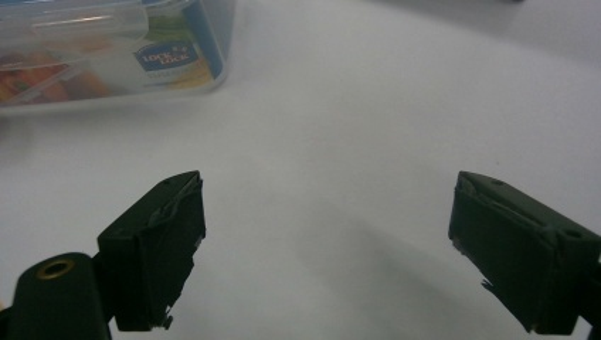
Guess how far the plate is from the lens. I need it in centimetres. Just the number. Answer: plate not visible
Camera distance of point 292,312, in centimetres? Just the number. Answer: 12.8
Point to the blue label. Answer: 170,58
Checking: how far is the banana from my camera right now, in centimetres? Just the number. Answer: not in frame
